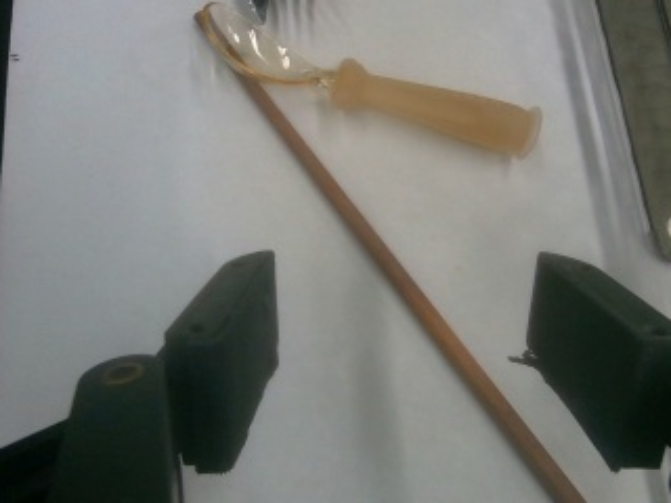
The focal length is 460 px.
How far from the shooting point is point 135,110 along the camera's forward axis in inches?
6.55

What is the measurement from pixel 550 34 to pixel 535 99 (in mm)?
35

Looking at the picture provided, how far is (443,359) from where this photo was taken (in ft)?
0.536

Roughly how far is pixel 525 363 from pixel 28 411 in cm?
16.6

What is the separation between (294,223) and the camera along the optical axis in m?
0.166

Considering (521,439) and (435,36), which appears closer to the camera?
(521,439)

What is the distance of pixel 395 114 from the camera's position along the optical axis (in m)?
0.180

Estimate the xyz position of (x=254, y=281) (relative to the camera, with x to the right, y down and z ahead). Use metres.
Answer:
(-0.015, 0.006, 0.086)

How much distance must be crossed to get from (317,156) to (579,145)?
0.372ft

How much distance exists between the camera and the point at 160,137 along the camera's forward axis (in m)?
0.166

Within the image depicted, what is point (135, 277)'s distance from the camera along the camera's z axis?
0.155 metres

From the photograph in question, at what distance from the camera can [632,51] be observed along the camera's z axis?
18.5cm

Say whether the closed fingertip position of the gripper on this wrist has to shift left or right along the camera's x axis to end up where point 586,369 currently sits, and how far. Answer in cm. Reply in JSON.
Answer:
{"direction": "right", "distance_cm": 2.8}

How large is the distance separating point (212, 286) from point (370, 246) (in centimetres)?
9.0

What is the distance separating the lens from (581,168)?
188mm

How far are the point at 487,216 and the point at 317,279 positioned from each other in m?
0.072

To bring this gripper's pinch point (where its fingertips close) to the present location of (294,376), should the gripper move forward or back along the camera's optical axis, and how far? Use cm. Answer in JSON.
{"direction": "forward", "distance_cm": 4.4}

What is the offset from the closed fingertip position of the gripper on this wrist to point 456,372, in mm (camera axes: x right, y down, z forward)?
(28, 37, 51)

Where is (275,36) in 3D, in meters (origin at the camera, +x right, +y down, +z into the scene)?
(-0.023, -0.084, 0.180)

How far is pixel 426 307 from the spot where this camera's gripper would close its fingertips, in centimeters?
5.9

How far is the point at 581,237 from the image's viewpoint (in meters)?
0.181

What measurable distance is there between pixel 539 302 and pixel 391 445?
8.7 centimetres

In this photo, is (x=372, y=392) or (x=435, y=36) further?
(x=435, y=36)

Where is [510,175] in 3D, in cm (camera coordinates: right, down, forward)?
(7.2, -3.1, 18.2)
